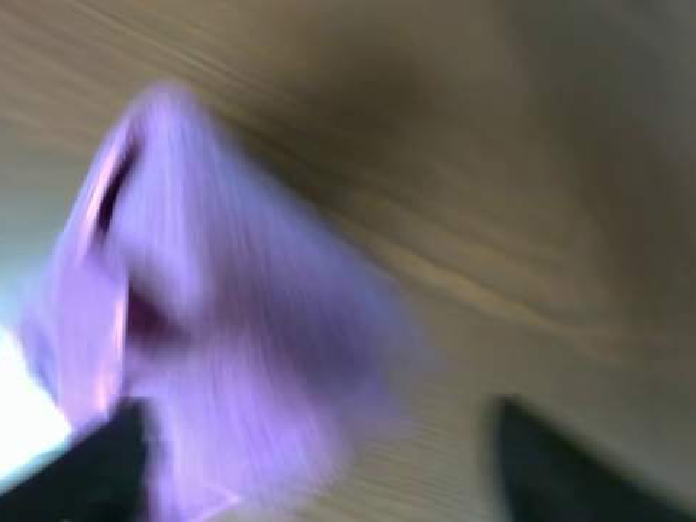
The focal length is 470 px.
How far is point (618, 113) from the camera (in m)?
0.34
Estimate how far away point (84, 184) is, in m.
0.29
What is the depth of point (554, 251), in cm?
33.7
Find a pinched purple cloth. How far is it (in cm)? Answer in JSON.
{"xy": [155, 306], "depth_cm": 29.9}
